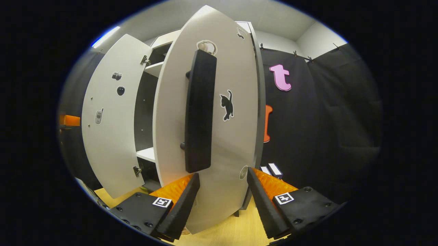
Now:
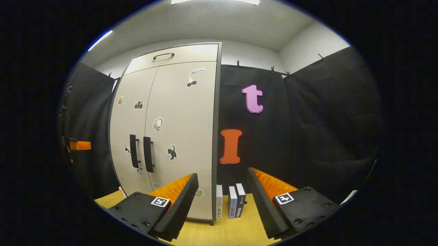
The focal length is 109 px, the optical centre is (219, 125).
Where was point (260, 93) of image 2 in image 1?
[287, 73]
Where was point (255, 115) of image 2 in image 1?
[284, 93]
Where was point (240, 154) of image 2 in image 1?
[270, 132]
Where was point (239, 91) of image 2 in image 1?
[266, 68]
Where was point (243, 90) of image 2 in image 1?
[270, 68]
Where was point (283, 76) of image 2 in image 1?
[306, 60]
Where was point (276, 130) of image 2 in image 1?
[304, 110]
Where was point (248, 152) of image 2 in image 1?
[278, 133]
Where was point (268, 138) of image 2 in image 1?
[298, 119]
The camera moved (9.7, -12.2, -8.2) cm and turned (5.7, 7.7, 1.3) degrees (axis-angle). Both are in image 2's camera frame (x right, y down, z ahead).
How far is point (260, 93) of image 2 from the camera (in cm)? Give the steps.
Match in image 1: (287, 73)
Lens distortion: too large to triangulate
Depth ≈ 90.7 cm
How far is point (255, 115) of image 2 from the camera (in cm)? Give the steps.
Match in image 1: (284, 93)
Lens distortion: too large to triangulate
Depth ≈ 87.9 cm
